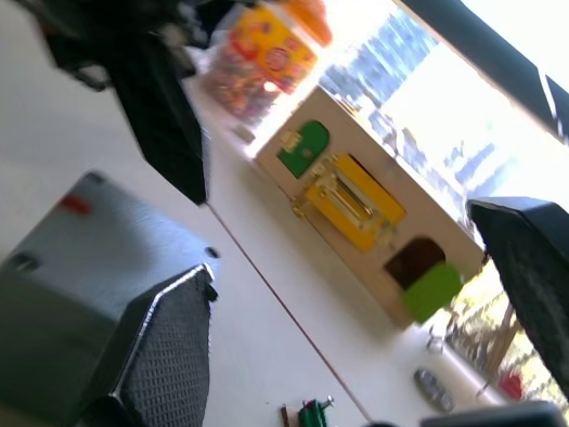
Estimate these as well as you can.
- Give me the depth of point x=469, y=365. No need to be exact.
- 43 cm
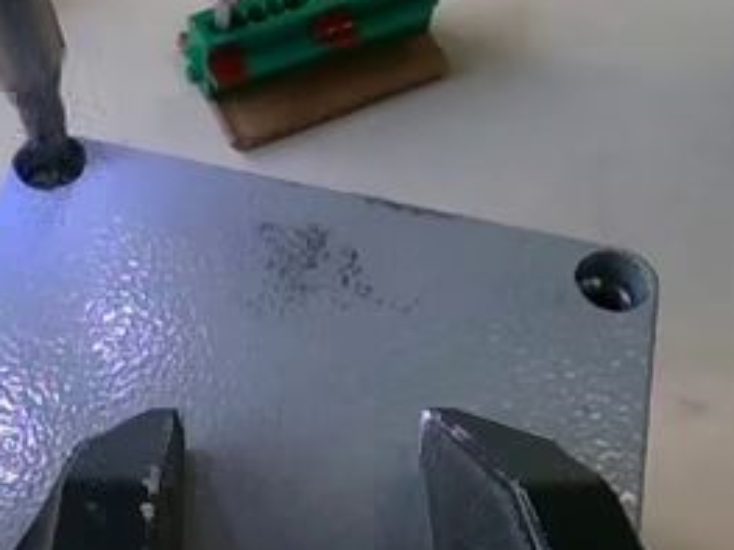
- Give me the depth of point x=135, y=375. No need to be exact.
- 10 cm
